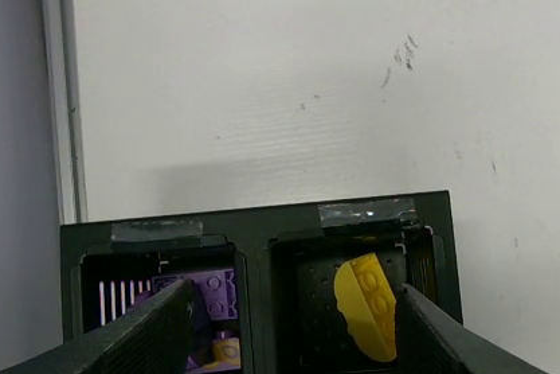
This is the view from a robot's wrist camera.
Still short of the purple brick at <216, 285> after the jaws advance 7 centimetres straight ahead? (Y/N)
Y
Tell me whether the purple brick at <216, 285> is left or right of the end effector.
left
